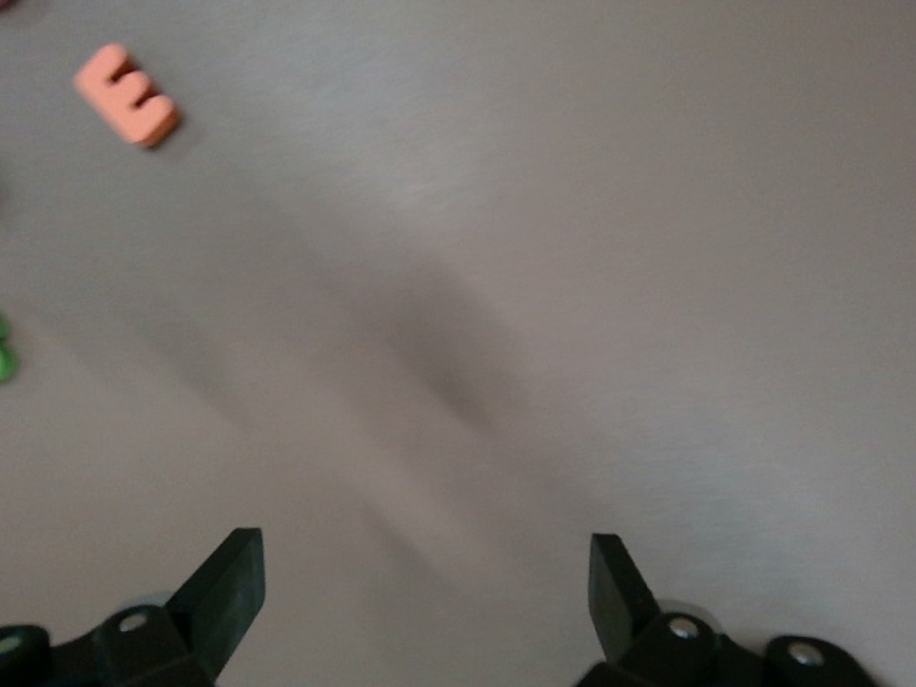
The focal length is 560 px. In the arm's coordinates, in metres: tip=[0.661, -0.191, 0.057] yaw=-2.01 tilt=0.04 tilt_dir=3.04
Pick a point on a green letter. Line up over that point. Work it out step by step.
Green letter: pixel (5, 351)
Going straight down, the gripper lands at: (435, 484)
Gap right in the image ≈ -0.169 m
Gap up in the image ≈ 0.058 m
Image right, in the arm's axes = (cos(yaw), sin(yaw)) = (cos(-2.01), sin(-2.01)) = (-0.425, -0.905)
Image up, in the arm's axes = (-sin(yaw), cos(yaw)) = (0.905, -0.425)
Move = gap right * image right + gap up * image up = -0.169 * (-0.425, -0.905) + 0.058 * (0.905, -0.425) = (0.124, 0.128) m
New position = tip + move = (0.661, -0.191) + (0.124, 0.128) = (0.785, -0.063) m
Distance to move = sqrt(0.124^2 + 0.128^2) = 0.178 m
Lined up before the move (within 0.02 m)? 0.178 >= 0.02, so no
